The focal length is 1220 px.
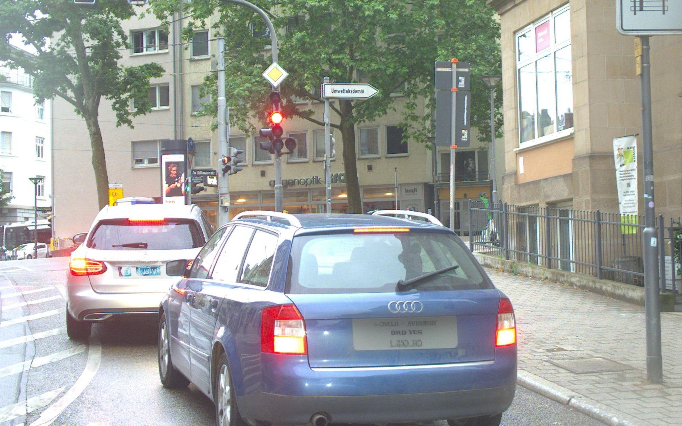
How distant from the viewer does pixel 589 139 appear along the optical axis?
19.5 m

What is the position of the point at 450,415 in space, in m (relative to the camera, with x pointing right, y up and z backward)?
(0.61, -1.12, -6.65)

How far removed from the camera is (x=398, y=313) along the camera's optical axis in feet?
21.9

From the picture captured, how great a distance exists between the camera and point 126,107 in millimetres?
65980

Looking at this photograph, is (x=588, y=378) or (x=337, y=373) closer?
(x=337, y=373)

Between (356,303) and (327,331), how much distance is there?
0.72 feet

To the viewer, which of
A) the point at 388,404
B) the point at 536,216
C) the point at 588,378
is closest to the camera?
the point at 388,404

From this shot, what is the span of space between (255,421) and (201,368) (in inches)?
55.6

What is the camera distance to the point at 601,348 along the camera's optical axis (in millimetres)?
11756

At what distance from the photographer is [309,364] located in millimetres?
6604

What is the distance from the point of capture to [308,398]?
653cm

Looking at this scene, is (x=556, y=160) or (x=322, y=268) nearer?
(x=322, y=268)

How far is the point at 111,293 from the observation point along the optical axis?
1259cm

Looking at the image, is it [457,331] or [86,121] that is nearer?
[457,331]

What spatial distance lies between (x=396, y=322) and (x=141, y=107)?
60252 mm

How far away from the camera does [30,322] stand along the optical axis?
597 inches

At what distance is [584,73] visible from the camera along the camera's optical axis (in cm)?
2307

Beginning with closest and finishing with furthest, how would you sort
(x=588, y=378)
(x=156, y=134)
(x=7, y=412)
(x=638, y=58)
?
(x=7, y=412)
(x=588, y=378)
(x=638, y=58)
(x=156, y=134)

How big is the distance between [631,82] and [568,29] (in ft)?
13.7

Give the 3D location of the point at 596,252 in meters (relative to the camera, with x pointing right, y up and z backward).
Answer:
(4.08, -0.68, -19.21)

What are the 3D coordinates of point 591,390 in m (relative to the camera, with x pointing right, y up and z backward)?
(1.95, -1.39, -9.39)

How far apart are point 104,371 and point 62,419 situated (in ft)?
6.69

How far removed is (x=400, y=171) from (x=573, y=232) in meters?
38.1
